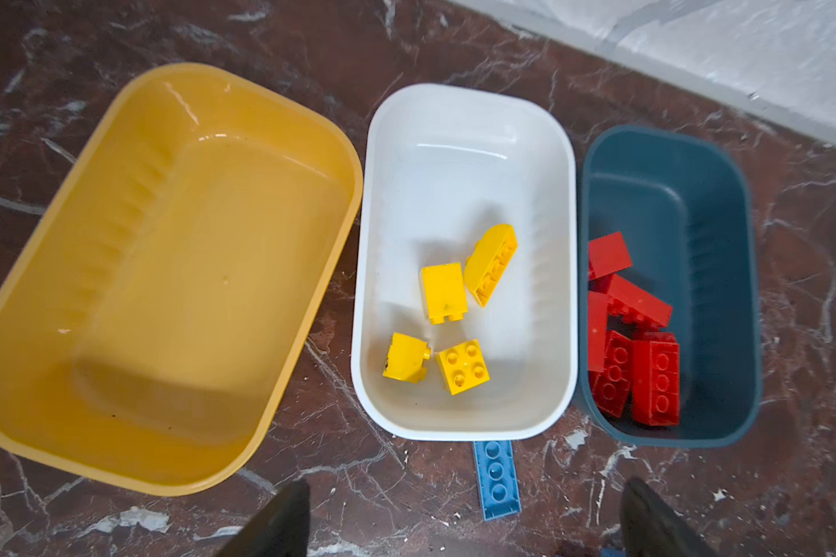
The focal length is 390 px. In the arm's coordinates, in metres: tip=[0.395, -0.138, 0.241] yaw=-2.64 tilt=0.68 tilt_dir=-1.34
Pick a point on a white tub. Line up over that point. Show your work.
White tub: at (470, 120)
Going straight down, the gripper lands at: (403, 411)
Gap right in the image: about 0.050 m
Gap up in the image: about 0.220 m
Image right, in the arm's axes = (cos(yaw), sin(yaw)) = (cos(-2.64), sin(-2.64)) = (-0.877, -0.481)
Image up, in the arm's axes = (-sin(yaw), cos(yaw)) = (0.481, -0.877)
Move = gap right * image right + gap up * image up = 0.050 * (-0.877, -0.481) + 0.220 * (0.481, -0.877) = (0.062, -0.217) m
Target = tip + move = (0.395, -0.138) + (0.062, -0.217) = (0.457, -0.355) m
Length of the move = sqrt(0.062^2 + (-0.217)^2) = 0.226 m
Lined up before the move (within 0.02 m)? 0.226 >= 0.02, so no
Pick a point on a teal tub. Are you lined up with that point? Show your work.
Teal tub: at (714, 275)
Going straight down, the gripper lands at: (403, 411)
Gap right in the image: about 0.290 m
Gap up in the image: about 0.107 m
Image right, in the arm's axes = (cos(yaw), sin(yaw)) = (cos(-2.64), sin(-2.64)) = (-0.877, -0.481)
Image up, in the arm's axes = (-sin(yaw), cos(yaw)) = (0.481, -0.877)
Move = gap right * image right + gap up * image up = 0.290 * (-0.877, -0.481) + 0.107 * (0.481, -0.877) = (-0.203, -0.233) m
Target = tip + move = (0.395, -0.138) + (-0.203, -0.233) = (0.192, -0.371) m
Length of the move = sqrt((-0.203)^2 + (-0.233)^2) = 0.309 m
Lined up (within 0.02 m)? 0.309 >= 0.02, so no
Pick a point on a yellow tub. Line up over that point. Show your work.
Yellow tub: at (167, 275)
Going straight down, the gripper lands at: (403, 411)
Gap right in the image: about -0.179 m
Gap up in the image: about 0.094 m
Image right, in the arm's axes = (cos(yaw), sin(yaw)) = (cos(-2.64), sin(-2.64)) = (-0.877, -0.481)
Image up, in the arm's axes = (-sin(yaw), cos(yaw)) = (0.481, -0.877)
Move = gap right * image right + gap up * image up = -0.179 * (-0.877, -0.481) + 0.094 * (0.481, -0.877) = (0.202, 0.004) m
Target = tip + move = (0.395, -0.138) + (0.202, 0.004) = (0.597, -0.134) m
Length of the move = sqrt(0.202^2 + 0.004^2) = 0.202 m
Lined up before the move (within 0.02 m)? 0.202 >= 0.02, so no
